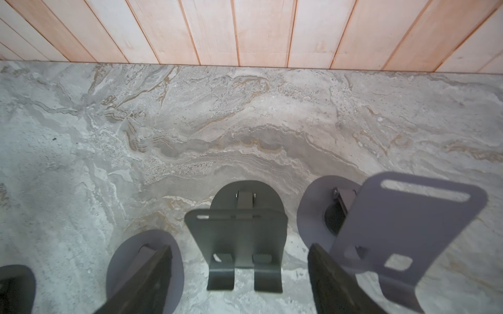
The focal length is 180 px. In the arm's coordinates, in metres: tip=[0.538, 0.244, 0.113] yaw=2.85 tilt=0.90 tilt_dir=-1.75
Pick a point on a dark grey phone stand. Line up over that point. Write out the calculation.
Dark grey phone stand: pixel (238, 231)
Going straight down, the gripper lands at: (246, 252)
Offset right in the image ≈ -0.002 m
Offset up in the image ≈ 0.011 m
Image right, in the arm's axes = (cos(yaw), sin(yaw)) = (cos(2.85), sin(2.85)) = (-0.958, 0.287)
Image up, in the arm's axes = (-sin(yaw), cos(yaw)) = (-0.287, -0.958)
Move = offset right × image right + offset up × image up = -0.002 × (-0.958, 0.287) + 0.011 × (-0.287, -0.958) = (-0.001, -0.011) m
Goal = tip + move = (0.538, 0.244) + (-0.001, -0.011) = (0.537, 0.233) m
Distance to move = √((-0.001)² + (-0.011)²) = 0.011 m
Lined up before the move (within 0.02 m)? 0.011 < 0.02, so yes
